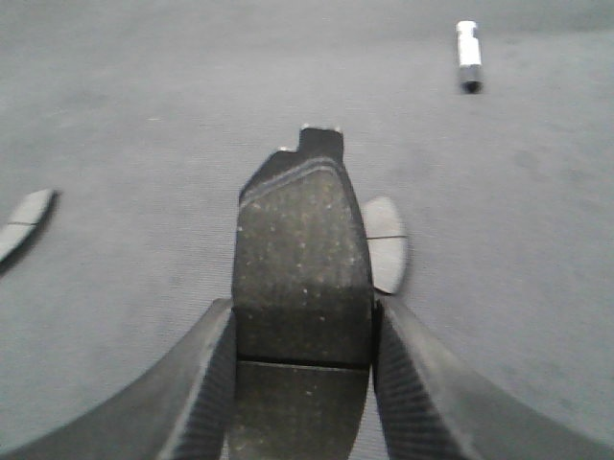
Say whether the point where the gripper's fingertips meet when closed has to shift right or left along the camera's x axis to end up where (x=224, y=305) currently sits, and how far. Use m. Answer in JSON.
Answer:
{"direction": "left", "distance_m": 0.019}

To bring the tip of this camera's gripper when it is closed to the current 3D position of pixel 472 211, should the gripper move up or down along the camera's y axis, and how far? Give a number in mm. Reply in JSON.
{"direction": "up", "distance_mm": 33}

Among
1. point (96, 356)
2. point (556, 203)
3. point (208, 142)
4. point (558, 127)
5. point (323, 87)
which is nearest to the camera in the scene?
point (96, 356)

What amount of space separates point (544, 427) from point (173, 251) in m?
0.40

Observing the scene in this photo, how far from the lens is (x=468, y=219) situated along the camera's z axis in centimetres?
41.4

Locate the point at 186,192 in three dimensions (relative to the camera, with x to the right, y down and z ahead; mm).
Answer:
(-123, -23, 488)

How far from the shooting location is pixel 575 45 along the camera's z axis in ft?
1.83

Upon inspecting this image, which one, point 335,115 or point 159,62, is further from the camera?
point 159,62

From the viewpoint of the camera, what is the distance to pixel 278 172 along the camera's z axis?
0.13 metres

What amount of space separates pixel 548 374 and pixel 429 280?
0.338 feet

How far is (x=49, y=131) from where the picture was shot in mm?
594

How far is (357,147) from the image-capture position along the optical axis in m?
0.50

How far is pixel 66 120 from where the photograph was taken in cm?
60.7

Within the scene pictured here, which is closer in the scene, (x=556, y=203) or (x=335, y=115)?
(x=556, y=203)

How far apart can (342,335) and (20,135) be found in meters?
0.62

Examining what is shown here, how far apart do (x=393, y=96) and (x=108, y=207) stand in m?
0.33

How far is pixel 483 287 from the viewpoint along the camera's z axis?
37.1 cm

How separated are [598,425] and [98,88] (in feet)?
2.15

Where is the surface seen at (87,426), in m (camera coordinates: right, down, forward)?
(-0.030, 0.029, 0.066)

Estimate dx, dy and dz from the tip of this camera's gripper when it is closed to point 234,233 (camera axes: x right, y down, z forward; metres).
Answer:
(-0.067, -0.012, 0.322)

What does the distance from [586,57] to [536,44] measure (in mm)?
58

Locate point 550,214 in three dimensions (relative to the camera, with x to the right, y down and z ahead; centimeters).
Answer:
(20.7, 0.0, 40.6)

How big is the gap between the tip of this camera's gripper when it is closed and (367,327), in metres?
0.02

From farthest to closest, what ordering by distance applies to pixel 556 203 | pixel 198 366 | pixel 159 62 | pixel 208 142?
pixel 159 62, pixel 208 142, pixel 556 203, pixel 198 366

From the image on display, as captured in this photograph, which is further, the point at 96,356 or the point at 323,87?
the point at 323,87

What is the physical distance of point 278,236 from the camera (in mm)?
118

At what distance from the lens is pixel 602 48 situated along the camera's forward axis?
0.55 meters
